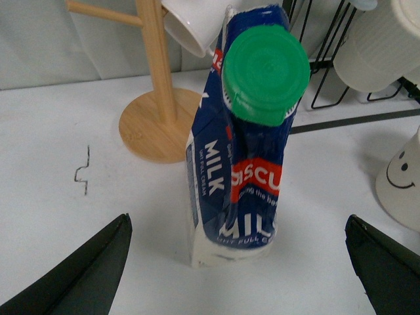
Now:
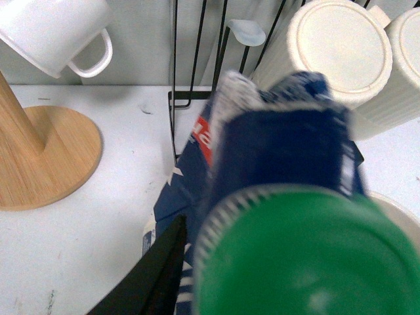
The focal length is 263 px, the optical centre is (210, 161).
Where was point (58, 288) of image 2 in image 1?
hidden
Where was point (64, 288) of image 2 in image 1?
hidden
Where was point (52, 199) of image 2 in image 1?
hidden
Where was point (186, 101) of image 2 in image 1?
hidden
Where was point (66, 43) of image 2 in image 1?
[218, 29]
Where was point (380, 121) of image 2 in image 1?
out of view
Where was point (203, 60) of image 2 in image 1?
hidden
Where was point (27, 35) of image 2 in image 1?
[201, 25]
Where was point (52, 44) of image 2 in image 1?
[211, 31]
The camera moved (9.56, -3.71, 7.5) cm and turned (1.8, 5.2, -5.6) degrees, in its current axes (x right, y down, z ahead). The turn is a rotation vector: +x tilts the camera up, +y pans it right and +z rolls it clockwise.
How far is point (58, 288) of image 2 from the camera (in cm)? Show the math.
In image 1: hidden, so can't triangulate
Depth ≈ 19.7 cm
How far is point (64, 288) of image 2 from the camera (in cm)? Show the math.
In image 1: hidden, so can't triangulate
Depth ≈ 19.8 cm
